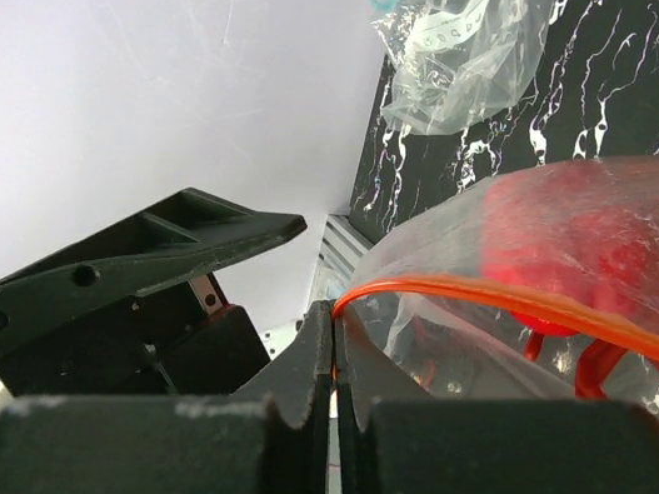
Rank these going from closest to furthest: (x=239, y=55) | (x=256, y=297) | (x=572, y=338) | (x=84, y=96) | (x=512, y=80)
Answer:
(x=572, y=338)
(x=512, y=80)
(x=84, y=96)
(x=239, y=55)
(x=256, y=297)

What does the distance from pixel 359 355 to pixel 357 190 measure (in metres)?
0.659

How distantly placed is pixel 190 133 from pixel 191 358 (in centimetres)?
52.2

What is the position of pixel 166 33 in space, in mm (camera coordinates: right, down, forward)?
(-207, -273, 626)

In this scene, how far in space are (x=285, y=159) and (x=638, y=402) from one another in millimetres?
560

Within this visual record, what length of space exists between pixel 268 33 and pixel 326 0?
0.096 m

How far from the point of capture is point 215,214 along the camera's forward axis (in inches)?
8.40

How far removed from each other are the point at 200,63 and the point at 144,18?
8.4 centimetres

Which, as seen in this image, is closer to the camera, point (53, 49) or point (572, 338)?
point (572, 338)

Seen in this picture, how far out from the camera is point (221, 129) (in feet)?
2.309

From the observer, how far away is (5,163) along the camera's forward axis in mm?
619

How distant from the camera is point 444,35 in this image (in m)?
0.528

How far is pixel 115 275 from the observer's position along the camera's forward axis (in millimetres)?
178

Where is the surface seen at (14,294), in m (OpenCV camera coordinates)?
(-0.110, 0.017, 0.172)

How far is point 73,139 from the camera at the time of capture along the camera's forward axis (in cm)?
63.6

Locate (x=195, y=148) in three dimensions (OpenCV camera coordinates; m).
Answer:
(-0.190, -0.140, 0.700)

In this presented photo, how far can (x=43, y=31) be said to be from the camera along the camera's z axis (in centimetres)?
57.8

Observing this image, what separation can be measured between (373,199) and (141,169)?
0.326 m

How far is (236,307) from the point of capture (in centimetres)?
25.0

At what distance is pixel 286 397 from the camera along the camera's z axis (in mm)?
79

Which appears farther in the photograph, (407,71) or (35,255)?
(35,255)

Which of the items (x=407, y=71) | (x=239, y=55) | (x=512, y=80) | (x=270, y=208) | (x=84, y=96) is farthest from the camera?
(x=270, y=208)

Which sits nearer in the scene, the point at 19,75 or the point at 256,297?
the point at 19,75
